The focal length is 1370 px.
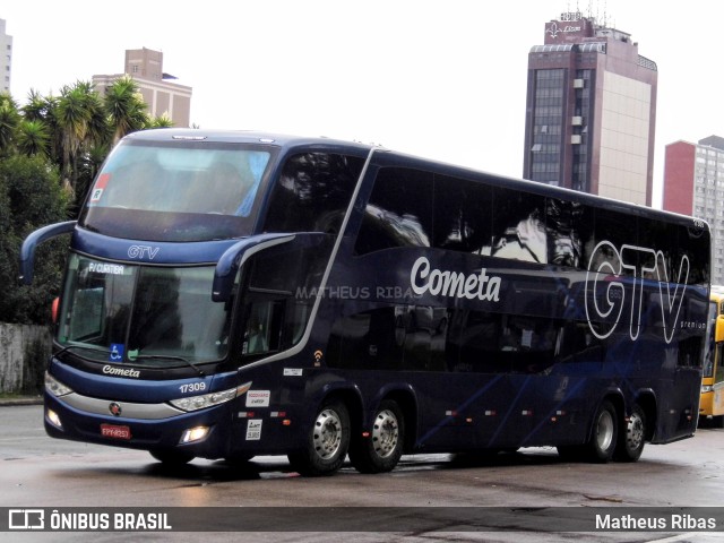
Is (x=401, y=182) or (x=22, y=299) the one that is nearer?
(x=401, y=182)

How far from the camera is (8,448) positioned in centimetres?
1889

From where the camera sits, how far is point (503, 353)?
1992 centimetres

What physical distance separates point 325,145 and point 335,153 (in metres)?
0.19

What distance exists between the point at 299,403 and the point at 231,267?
7.92ft

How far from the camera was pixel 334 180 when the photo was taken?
1652cm

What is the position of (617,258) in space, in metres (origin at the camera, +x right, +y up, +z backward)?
(4.25, 0.22, -22.86)

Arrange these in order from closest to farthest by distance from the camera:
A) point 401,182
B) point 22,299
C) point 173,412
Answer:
point 173,412 → point 401,182 → point 22,299

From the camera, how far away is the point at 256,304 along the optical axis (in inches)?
608

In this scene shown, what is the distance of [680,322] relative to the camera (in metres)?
24.9

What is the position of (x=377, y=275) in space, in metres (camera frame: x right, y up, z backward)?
(0.19, -0.05, -17.30)

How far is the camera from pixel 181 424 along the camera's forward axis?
14805 millimetres

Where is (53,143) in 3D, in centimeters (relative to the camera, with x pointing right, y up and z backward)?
(-1074, 447, -4781)

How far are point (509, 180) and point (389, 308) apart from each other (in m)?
3.66

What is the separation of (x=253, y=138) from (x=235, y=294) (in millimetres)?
1970

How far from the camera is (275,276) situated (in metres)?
15.7

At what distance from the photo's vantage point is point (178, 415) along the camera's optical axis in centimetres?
1480

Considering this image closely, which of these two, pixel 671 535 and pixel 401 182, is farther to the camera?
pixel 401 182

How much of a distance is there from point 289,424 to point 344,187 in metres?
2.98

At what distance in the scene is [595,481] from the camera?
18438mm

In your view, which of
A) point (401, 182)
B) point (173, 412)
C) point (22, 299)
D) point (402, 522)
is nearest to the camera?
point (402, 522)

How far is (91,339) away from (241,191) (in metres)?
2.37

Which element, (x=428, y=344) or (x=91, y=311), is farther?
(x=428, y=344)
